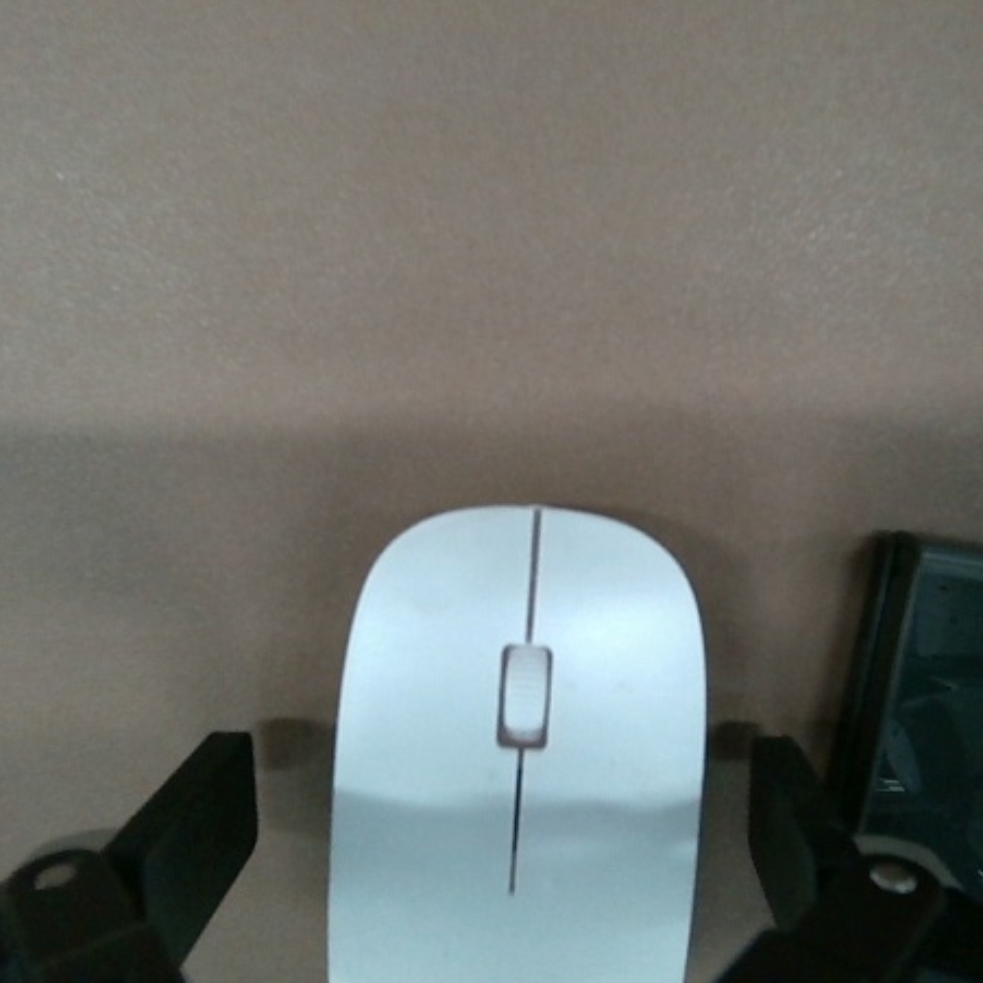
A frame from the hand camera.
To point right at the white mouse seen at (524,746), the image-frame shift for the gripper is up.
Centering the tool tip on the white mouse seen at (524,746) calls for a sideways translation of 0.6 centimetres to the right.
